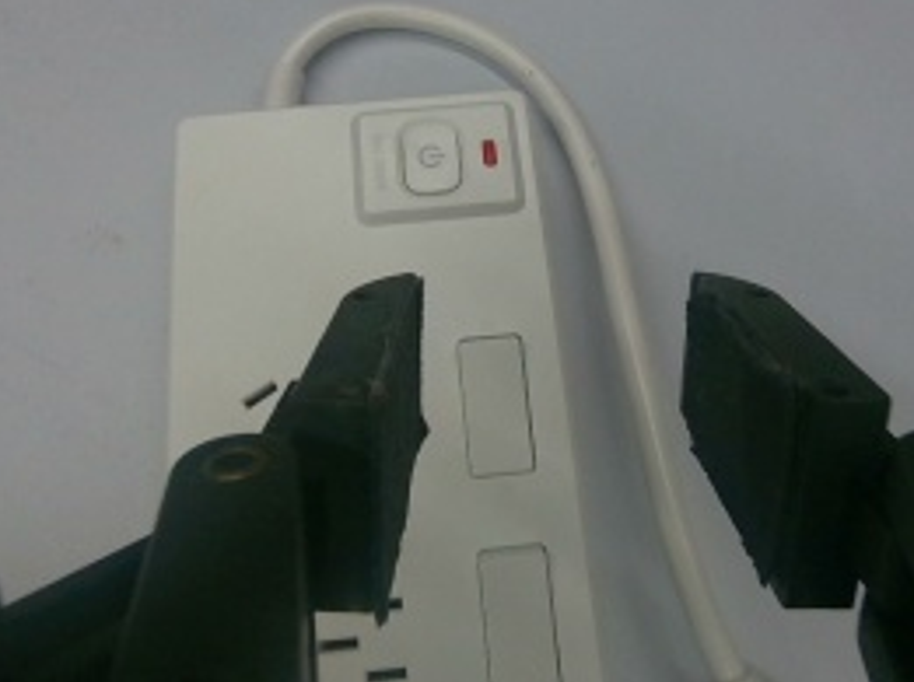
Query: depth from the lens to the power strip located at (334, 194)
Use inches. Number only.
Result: 6.9
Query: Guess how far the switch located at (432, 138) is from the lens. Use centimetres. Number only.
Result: 17.7
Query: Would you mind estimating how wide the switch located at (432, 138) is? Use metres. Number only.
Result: 0.013
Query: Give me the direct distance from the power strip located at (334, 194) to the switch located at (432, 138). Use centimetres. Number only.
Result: 2.6
